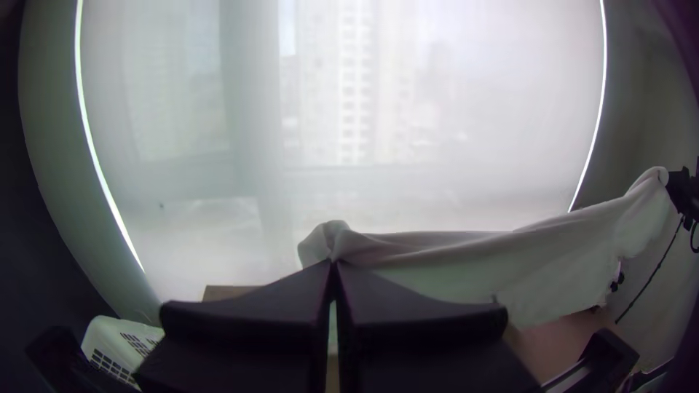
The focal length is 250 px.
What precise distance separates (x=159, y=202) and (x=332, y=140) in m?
0.53

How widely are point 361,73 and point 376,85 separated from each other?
1.70 inches

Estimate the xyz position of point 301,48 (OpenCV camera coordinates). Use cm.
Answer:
(-6.4, -32.3, 45.7)

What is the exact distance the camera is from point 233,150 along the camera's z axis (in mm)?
556

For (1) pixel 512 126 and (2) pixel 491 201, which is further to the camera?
(2) pixel 491 201

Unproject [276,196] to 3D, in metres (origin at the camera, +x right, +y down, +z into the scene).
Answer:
(-0.142, -0.011, 0.629)

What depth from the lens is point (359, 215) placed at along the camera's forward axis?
2.227 ft

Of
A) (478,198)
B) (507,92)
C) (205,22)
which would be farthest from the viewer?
(478,198)

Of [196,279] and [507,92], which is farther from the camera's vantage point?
[196,279]

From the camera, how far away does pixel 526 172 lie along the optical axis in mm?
654

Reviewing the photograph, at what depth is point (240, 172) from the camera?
23.09 inches

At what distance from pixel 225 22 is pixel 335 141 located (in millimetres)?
381

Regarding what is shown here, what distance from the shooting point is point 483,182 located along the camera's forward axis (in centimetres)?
66.0

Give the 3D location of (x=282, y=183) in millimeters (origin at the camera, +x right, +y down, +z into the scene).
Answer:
(-124, -45, 612)

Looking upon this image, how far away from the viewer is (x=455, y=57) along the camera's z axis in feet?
1.58

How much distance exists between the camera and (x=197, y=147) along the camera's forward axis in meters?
0.54

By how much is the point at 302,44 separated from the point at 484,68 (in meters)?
0.46

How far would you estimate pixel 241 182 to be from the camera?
1.970 ft

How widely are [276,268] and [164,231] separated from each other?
383mm

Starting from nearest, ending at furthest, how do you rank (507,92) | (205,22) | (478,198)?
(205,22) < (507,92) < (478,198)

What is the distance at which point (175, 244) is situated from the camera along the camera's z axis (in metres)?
0.69

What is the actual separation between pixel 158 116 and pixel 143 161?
146mm

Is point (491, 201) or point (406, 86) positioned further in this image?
point (491, 201)
